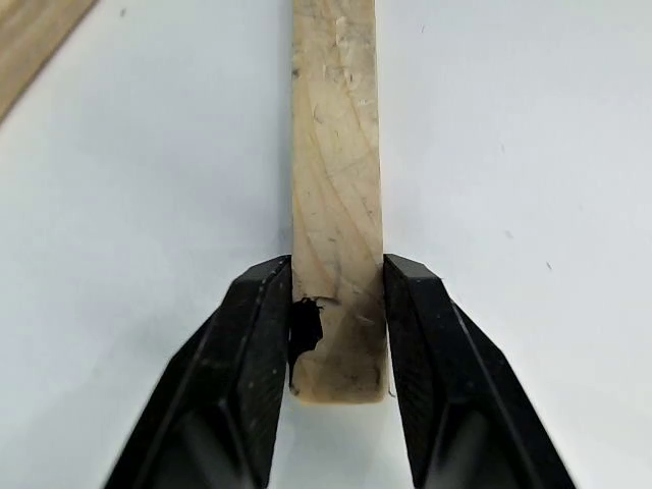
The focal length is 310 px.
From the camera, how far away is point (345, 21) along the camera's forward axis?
0.107 metres

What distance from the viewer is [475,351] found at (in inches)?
2.36

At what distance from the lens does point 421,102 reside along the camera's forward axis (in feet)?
0.390

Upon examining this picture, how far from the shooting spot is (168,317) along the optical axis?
0.101 m

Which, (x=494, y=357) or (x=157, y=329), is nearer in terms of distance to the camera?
(x=494, y=357)

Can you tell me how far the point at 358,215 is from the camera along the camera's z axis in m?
0.096

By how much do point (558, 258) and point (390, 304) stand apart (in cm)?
7.0

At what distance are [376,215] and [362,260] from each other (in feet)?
0.049

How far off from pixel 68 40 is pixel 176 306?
123 mm

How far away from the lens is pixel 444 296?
68mm

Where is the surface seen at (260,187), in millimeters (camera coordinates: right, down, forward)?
(-26, -25, 112)

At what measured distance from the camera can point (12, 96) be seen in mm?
118

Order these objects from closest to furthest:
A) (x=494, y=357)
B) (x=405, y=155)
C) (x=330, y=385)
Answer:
(x=494, y=357)
(x=330, y=385)
(x=405, y=155)

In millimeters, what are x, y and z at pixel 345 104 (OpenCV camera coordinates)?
(5, -50, 103)

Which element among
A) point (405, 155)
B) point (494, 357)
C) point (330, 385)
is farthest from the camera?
point (405, 155)

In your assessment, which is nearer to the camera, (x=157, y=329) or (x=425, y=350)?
(x=425, y=350)

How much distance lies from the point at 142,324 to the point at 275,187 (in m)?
0.063

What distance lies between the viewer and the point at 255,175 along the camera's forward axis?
112mm

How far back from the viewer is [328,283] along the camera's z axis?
0.304 ft

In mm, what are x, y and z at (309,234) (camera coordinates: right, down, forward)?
(-7, -7, 95)

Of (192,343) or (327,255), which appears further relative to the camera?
(327,255)

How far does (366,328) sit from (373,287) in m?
0.012

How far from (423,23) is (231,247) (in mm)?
116
